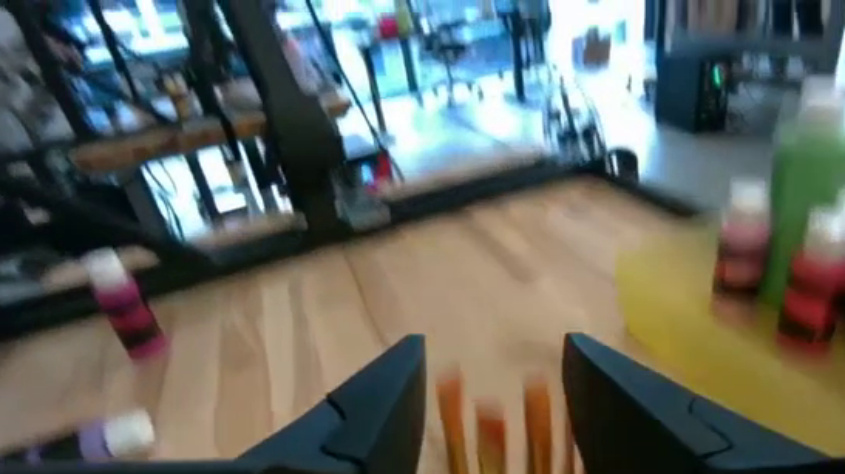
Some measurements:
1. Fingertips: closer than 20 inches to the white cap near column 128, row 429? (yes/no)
yes
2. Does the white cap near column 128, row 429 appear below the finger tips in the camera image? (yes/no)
yes
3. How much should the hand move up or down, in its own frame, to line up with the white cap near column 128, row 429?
down 6.8 inches
